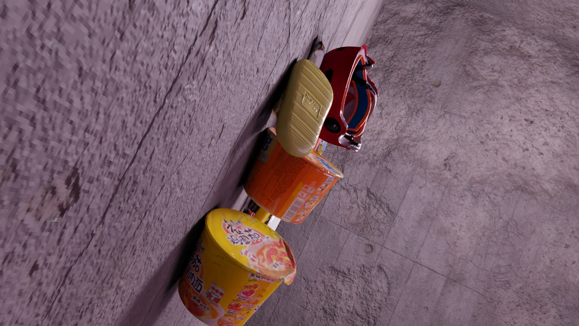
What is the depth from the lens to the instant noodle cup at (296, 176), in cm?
71.0
